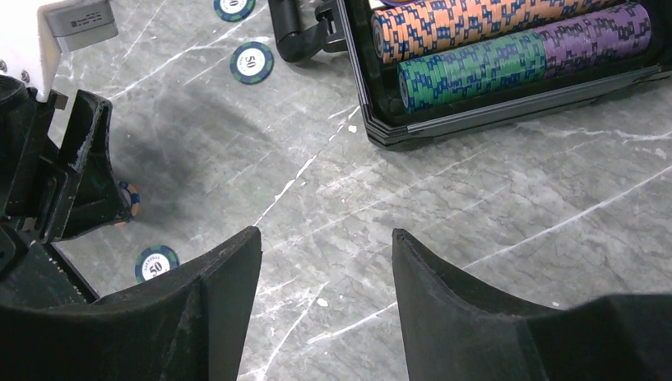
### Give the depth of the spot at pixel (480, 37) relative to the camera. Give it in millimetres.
~263 mm

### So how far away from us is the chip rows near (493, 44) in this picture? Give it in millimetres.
~244 mm

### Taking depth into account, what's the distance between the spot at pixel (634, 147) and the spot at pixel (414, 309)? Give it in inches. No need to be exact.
~10 in

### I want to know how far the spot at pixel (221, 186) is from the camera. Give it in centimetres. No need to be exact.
~31 cm

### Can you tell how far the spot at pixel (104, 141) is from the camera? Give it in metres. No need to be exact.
~0.24 m

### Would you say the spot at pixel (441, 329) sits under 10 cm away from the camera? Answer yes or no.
yes

